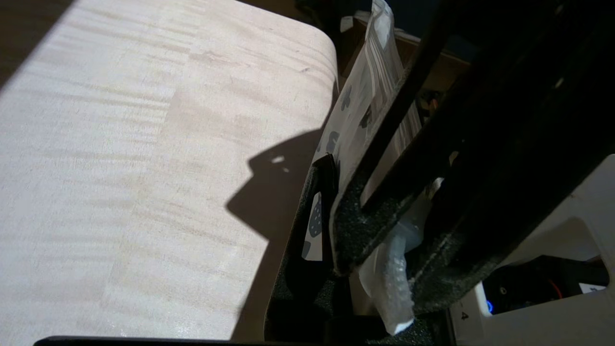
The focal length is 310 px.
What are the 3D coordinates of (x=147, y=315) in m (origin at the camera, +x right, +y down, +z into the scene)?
(-0.071, 0.061, 0.137)

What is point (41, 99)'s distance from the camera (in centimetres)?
17.2

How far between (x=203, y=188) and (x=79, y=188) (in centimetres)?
5.9

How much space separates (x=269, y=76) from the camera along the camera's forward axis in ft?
0.804

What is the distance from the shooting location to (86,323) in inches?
5.03

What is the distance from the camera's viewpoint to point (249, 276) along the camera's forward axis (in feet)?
0.527

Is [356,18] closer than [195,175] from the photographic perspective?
No

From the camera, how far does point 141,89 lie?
0.198 metres

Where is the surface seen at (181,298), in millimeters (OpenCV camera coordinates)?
(-59, 57, 145)

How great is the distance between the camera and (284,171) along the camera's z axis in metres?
0.203

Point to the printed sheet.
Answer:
[355,106]

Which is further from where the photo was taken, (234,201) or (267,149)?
(267,149)

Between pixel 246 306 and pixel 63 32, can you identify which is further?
pixel 63 32

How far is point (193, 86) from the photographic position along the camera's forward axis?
21.4 centimetres

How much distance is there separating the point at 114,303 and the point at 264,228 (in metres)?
0.077

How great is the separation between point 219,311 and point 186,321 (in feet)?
0.048

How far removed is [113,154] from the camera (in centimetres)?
17.0

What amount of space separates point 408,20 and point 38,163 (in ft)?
4.222
